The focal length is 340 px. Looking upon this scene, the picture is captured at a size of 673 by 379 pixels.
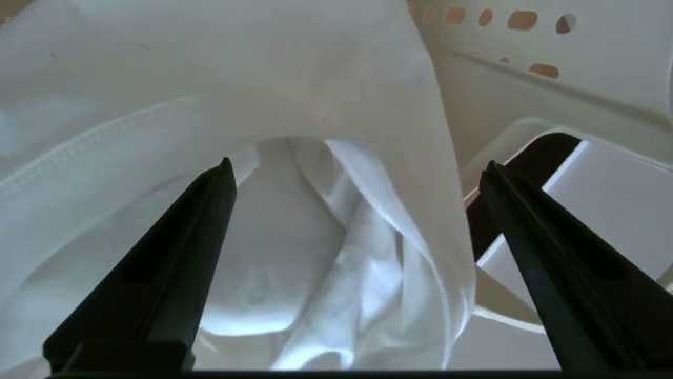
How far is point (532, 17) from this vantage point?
0.259 m

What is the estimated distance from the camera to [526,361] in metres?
0.527

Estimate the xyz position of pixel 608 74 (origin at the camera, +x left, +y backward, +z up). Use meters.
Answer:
(-0.174, -0.215, 0.072)

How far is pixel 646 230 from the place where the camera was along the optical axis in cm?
50.8

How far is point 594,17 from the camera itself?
22.6 centimetres

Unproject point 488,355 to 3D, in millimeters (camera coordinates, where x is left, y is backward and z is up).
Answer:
(-259, -572, -282)

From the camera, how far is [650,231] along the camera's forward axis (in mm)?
504

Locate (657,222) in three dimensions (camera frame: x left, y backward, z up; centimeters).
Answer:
(-48.0, -50.3, -5.2)

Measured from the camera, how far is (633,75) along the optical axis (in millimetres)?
206

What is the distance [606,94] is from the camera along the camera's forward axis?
0.704 ft

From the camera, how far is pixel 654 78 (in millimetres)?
199

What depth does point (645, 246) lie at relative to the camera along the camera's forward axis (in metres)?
0.499
